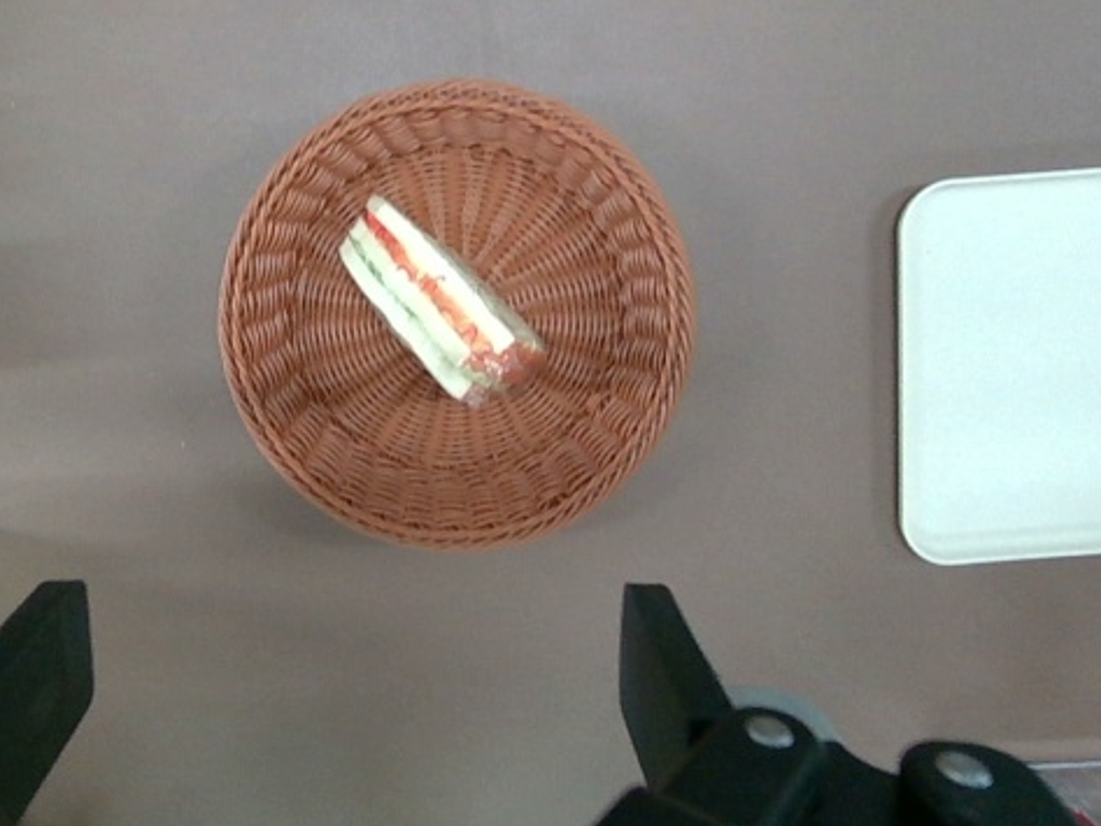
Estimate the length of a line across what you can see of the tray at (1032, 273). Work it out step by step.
Actual span ≈ 26.4 cm
Opposite edges: (1033, 175), (1033, 557)
Span in the image = 557 − 175 = 382 px
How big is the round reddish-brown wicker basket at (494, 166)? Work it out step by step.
Actual span ≈ 29.1 cm
Opposite edges: (290, 481), (623, 149)
Span in the image = √((623 − 290)² + (481 − 149)²) = 470 px
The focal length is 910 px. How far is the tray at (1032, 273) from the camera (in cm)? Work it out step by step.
Distance = focal length × actual span / span in the image = 910 × 26.4 / 382 = 62.9 cm
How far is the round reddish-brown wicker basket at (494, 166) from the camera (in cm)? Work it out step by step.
Distance = focal length × actual span / span in the image = 910 × 29.1 / 470 = 56.3 cm
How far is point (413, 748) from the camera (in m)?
0.656
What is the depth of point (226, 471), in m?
0.630
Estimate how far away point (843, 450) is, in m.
0.621
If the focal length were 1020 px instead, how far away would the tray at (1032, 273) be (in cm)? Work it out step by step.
Distance = focal length × actual span / span in the image = 1020 × 26.4 / 382 = 70.5 cm
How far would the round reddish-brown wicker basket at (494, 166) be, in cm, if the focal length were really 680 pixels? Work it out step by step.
Distance = focal length × actual span / span in the image = 680 × 29.1 / 470 = 42.1 cm
